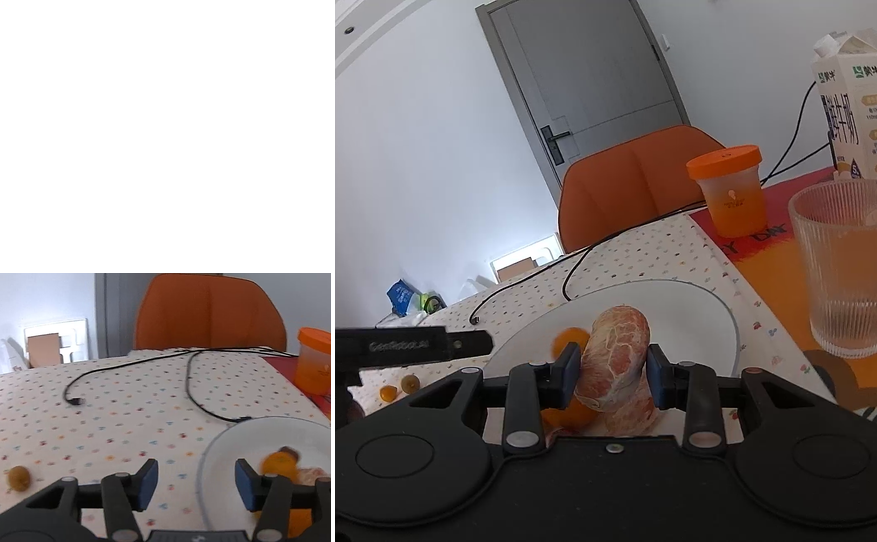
Input: How far off is the orange chair near 210,314 from whoever took this picture? Roughly is fine.
Output: Around 72 cm.
Input: Report the depth value at the white plate near 266,431. Roughly is fine.
Output: 26 cm.
Input: Can you tell how far the olive-brown fruit near 19,477 is from the camera? Roughly is fine.
Output: Roughly 21 cm from the viewpoint.
Input: What is the distance between the dark fruit near 290,451 and the white plate near 266,431, measured point to point? Roughly is fine.
Output: ~4 cm
